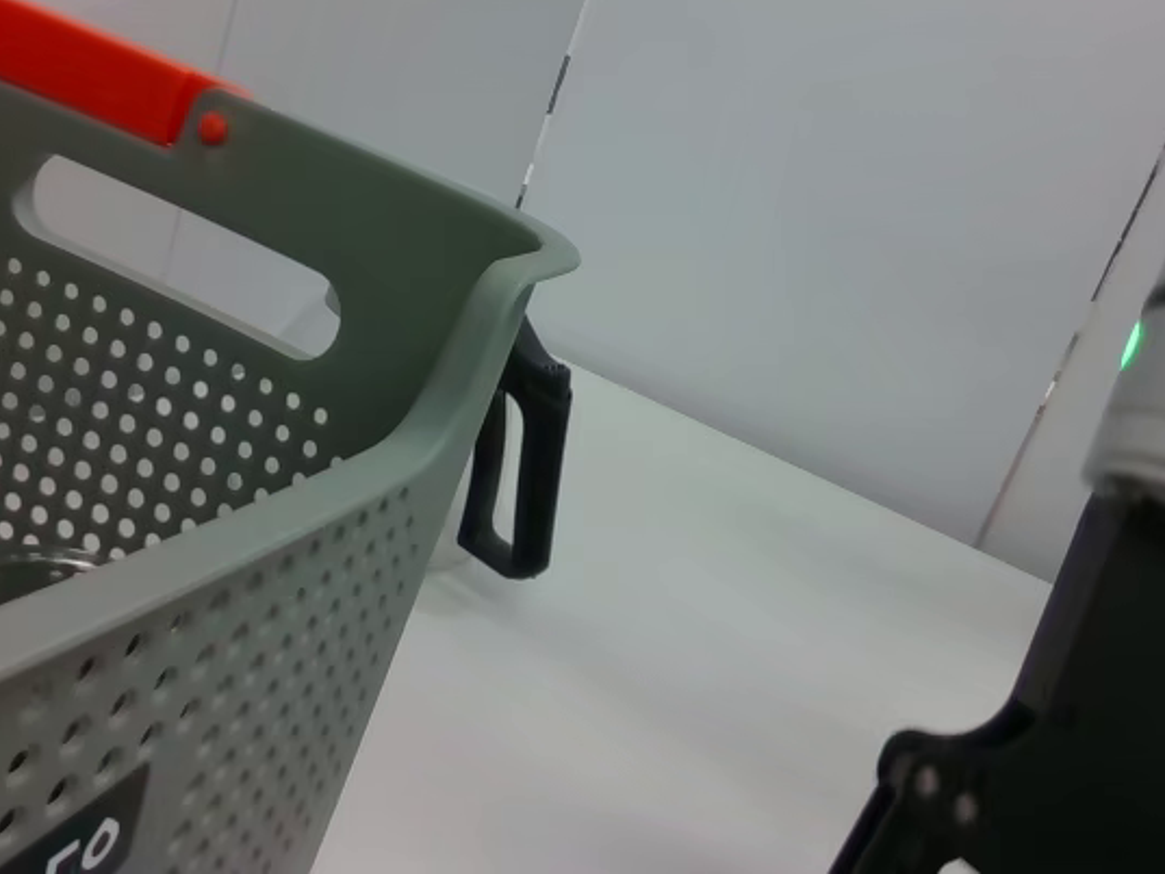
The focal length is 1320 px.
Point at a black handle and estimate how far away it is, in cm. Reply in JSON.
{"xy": [536, 380], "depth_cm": 52.4}
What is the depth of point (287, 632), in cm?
24.9
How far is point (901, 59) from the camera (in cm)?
86.2
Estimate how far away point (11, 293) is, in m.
0.40
